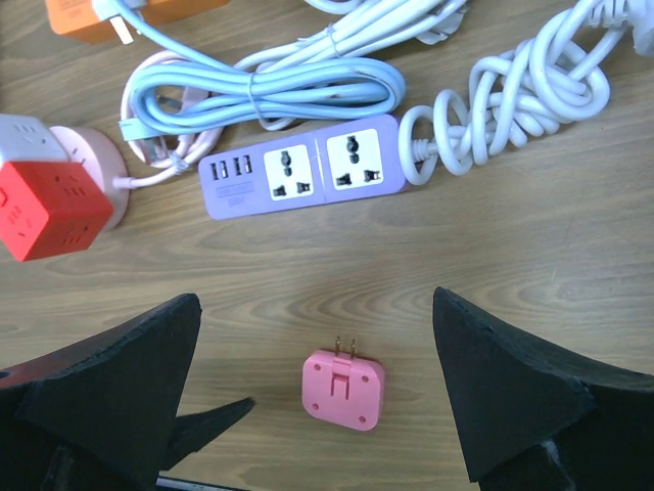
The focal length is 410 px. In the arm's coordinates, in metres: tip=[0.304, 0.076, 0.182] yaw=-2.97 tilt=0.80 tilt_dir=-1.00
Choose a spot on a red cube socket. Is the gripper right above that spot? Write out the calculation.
Red cube socket: at (46, 210)
Going straight down, the gripper lands at: (404, 244)
Gap right in the picture ≈ -0.247 m
Gap up in the picture ≈ 0.029 m
Picture right, in the arm's axes = (cos(yaw), sin(yaw)) = (cos(-2.97), sin(-2.97)) = (-0.985, -0.171)
Picture up, in the arm's axes = (-sin(yaw), cos(yaw)) = (0.171, -0.985)
Move = gap right × picture right + gap up × picture up = -0.247 × (-0.985, -0.171) + 0.029 × (0.171, -0.985) = (0.248, 0.014) m
New position = tip + move = (0.304, 0.076) + (0.248, 0.014) = (0.552, 0.090) m
Length of the move = √(0.248² + 0.014²) = 0.248 m
Lined up (within 0.02 m)? 0.248 ≥ 0.02, so no
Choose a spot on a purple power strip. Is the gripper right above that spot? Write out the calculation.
Purple power strip: at (307, 169)
Going straight down, the gripper lands at: (404, 244)
Gap right in the picture ≈ -0.058 m
Gap up in the picture ≈ 0.054 m
Picture right, in the arm's axes = (cos(yaw), sin(yaw)) = (cos(-2.97), sin(-2.97)) = (-0.985, -0.171)
Picture up, in the arm's axes = (-sin(yaw), cos(yaw)) = (0.171, -0.985)
Move = gap right × picture right + gap up × picture up = -0.058 × (-0.985, -0.171) + 0.054 × (0.171, -0.985) = (0.066, -0.043) m
New position = tip + move = (0.304, 0.076) + (0.066, -0.043) = (0.370, 0.033) m
Length of the move = √(0.066² + (-0.043)²) = 0.079 m
Lined up (within 0.02 m)? 0.079 ≥ 0.02, so no
